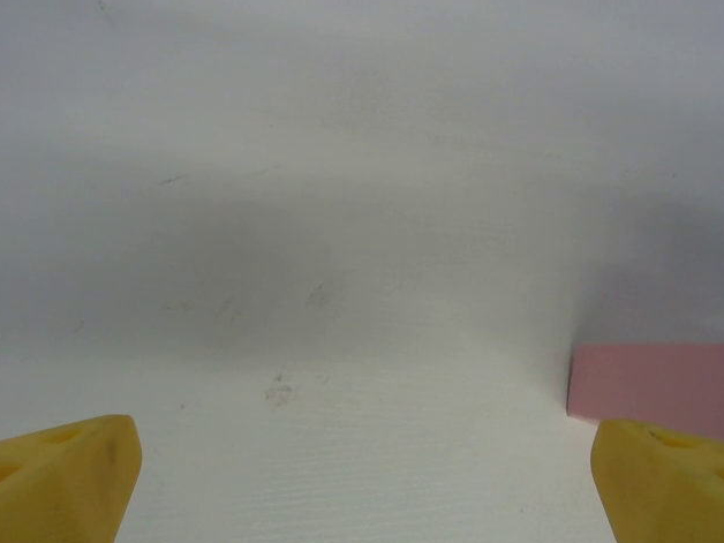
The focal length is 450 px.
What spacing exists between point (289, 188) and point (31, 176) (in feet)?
0.42

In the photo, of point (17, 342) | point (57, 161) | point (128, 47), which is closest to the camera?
point (17, 342)

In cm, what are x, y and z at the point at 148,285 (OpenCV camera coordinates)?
(-10.4, 0.7, 21.8)

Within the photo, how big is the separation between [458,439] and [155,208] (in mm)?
197

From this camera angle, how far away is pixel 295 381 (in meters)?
0.22

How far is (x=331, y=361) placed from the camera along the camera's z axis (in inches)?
9.03

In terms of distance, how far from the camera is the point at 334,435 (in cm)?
21.9

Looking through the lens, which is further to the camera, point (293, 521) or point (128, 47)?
point (128, 47)

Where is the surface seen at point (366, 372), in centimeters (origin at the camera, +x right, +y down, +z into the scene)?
(0.2, 5.2, 23.2)

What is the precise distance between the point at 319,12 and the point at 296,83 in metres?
0.06

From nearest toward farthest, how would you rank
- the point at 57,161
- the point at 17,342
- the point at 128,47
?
1. the point at 17,342
2. the point at 57,161
3. the point at 128,47

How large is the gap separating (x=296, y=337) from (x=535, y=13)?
31.5 centimetres

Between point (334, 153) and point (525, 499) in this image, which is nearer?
point (525, 499)

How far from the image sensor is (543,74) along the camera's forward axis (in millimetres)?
334

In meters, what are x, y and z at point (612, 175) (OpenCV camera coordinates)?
(0.178, -0.068, 0.320)

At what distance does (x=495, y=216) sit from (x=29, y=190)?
10.04 inches

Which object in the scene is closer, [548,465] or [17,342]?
[17,342]

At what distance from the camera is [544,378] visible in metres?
0.26

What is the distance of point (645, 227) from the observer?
313 millimetres

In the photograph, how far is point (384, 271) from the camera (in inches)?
9.94

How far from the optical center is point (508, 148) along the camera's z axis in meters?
0.30

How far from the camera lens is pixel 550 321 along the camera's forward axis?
0.886 ft

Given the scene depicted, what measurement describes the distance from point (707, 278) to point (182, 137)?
0.35m
